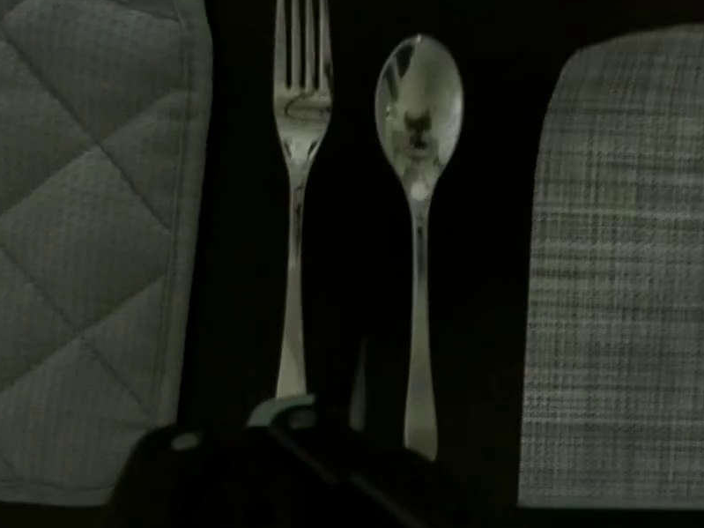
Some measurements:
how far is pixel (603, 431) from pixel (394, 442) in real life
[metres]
0.090 metres
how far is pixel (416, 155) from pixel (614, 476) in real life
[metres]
0.162 metres
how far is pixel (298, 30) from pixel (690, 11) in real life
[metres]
0.152 metres
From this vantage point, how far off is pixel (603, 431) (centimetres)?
26.6 centimetres
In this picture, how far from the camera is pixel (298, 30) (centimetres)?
24.9 centimetres
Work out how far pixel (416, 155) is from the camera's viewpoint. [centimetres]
24.2 centimetres
